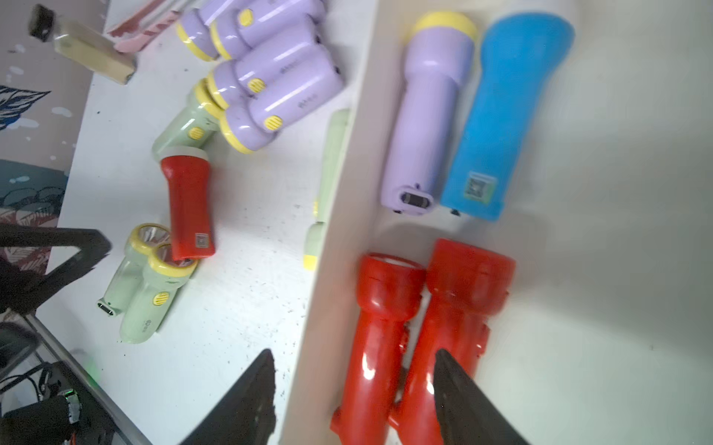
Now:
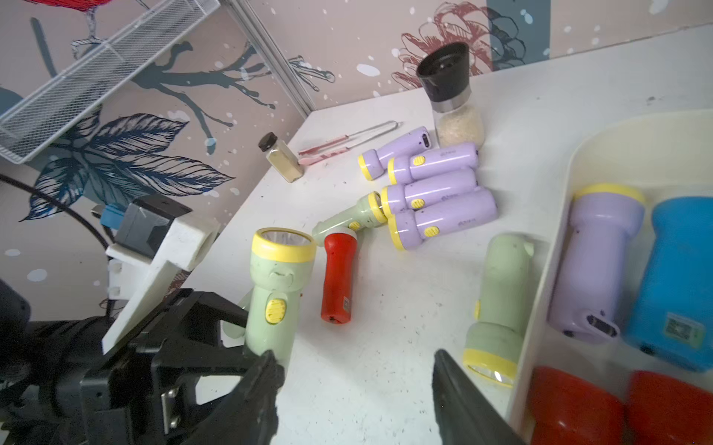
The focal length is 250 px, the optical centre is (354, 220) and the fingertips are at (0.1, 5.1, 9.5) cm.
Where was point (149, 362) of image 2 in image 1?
out of view
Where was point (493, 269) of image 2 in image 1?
[326, 159]
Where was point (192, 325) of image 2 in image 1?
out of view
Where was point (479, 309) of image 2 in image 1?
[317, 208]
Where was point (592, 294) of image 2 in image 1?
[410, 167]
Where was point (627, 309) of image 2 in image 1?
[445, 173]
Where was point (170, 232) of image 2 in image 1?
out of view
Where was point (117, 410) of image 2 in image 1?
out of view
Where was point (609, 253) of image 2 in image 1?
[430, 112]
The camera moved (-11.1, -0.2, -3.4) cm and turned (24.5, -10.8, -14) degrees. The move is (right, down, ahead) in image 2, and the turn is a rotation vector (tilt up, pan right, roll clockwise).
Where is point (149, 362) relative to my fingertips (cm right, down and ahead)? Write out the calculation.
Same point in image 1: out of view, so can't triangulate
Depth by eye ≈ 15.5 cm
Right of the camera ≈ -12.8 cm
Down from the camera ≈ 8.3 cm
From the fingertips = (right, down, depth) - fingertips = (-12.8, 8.3, 15.5) - (0.1, 5.1, 9.5) = (-12.9, 3.2, 6.0) cm
Is that point where the fingertips would close? no
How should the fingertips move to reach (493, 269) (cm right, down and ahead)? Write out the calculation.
Same point in image 1: (326, 159)
Lens distortion: small
Without the rotation = (326, 159) rotated by (-24.5, 10.8, 14) degrees = (376, 268)
Disparity in x = 376 - 493 = -117 px
Pixels from centre = 376 - 354 = 22 px
Depth = (focal length × move right - pixels from centre × move ahead) / disparity = (250 × (-11.1) - 22 × (-3.4)) / (-117) = (-2775 - (-74.8)) / (-117) = -2700.2 / (-117) = 23.1 cm
Right of the camera ≈ 12.8 cm
Down from the camera ≈ 4.3 cm
From the fingertips = (right, down, depth) - fingertips = (12.8, 4.3, 23.1) - (0.1, 5.1, 9.5) = (12.7, -0.8, 13.6) cm
Is that point where the fingertips would close? no
